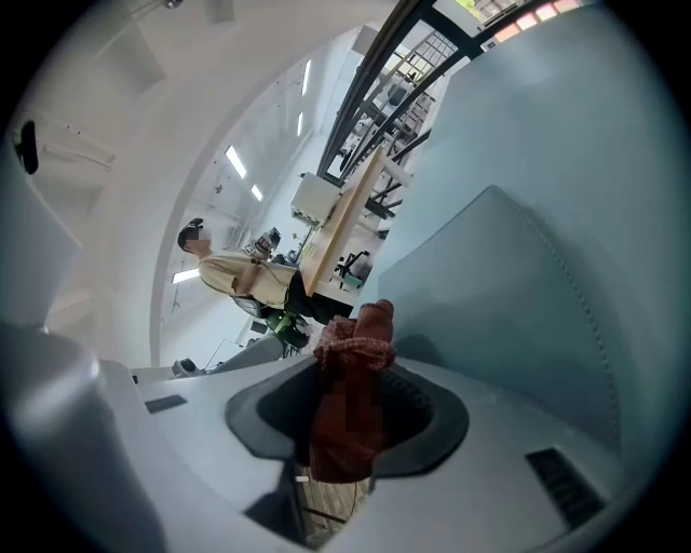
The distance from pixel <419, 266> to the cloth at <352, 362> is 4.0 inches.
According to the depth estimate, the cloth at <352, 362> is 3.3 inches from the camera.
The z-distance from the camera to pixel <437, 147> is 8.1 inches.
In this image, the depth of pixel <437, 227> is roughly 6.1 inches.
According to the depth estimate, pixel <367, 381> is 3.1 inches from the camera.
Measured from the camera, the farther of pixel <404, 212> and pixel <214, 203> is pixel <214, 203>.
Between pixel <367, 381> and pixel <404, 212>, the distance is 9.0 inches.
